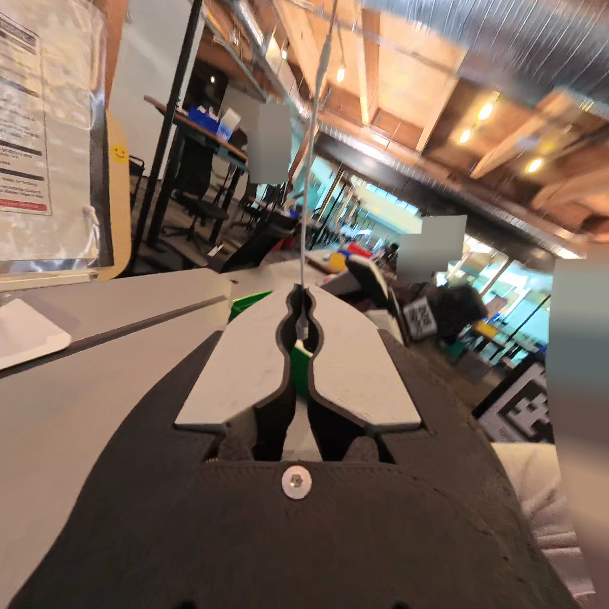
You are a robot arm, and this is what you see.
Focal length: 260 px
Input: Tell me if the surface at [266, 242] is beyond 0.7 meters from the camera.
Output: Yes.
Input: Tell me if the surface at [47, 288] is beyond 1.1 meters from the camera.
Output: No.
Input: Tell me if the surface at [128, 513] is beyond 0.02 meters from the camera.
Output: Yes.
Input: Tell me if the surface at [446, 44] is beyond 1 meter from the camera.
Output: Yes.
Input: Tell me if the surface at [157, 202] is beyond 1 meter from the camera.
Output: Yes.
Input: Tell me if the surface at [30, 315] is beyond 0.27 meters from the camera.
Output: Yes.
